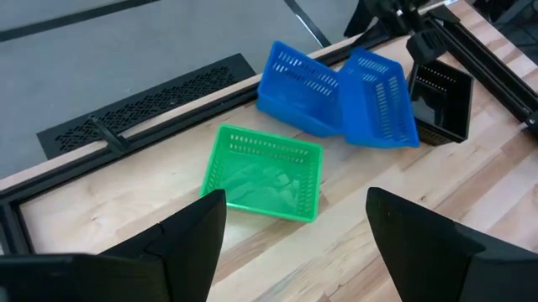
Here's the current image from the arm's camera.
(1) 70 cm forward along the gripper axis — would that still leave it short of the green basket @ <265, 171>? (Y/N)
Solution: N
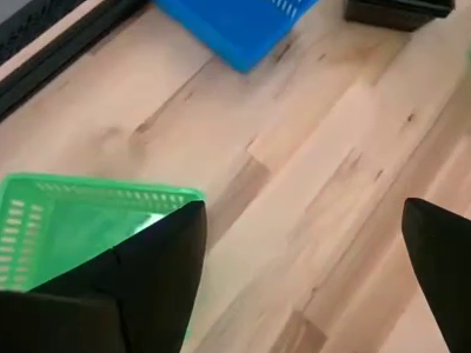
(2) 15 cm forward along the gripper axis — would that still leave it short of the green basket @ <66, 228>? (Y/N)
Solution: Y
